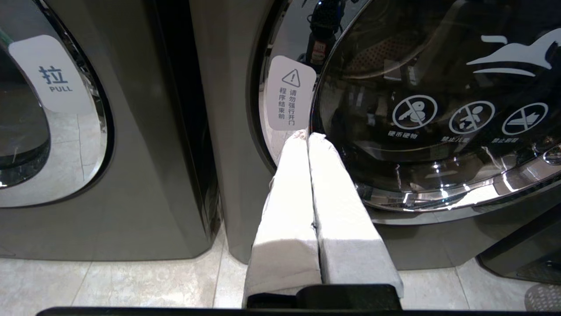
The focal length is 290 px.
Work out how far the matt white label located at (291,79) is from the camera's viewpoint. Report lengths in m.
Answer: 0.315 m.
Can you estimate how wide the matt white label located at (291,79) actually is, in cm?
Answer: 5.2 cm.
